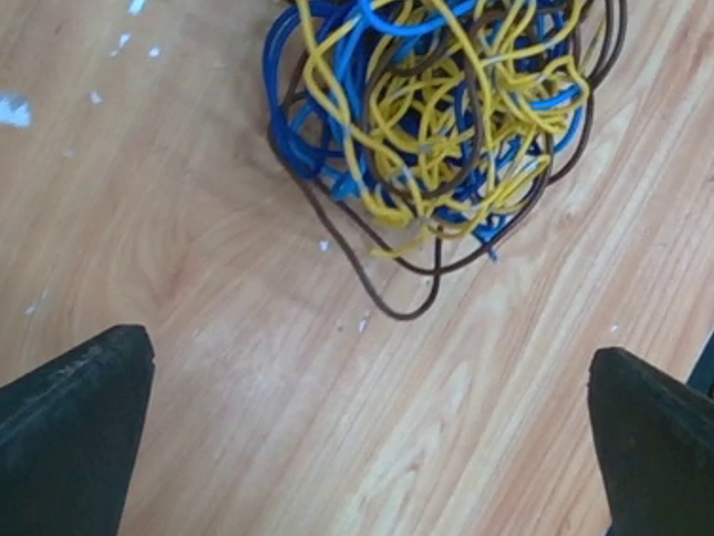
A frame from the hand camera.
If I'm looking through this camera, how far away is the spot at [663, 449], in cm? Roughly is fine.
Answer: About 11cm.
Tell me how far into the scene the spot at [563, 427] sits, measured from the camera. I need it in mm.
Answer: About 265mm.
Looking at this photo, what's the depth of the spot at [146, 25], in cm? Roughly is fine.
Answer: About 20cm.
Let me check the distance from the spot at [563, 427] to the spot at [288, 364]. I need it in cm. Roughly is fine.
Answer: About 10cm.
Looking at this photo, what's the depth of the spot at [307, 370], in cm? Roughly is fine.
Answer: About 23cm.
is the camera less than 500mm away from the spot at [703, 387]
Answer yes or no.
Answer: Yes.
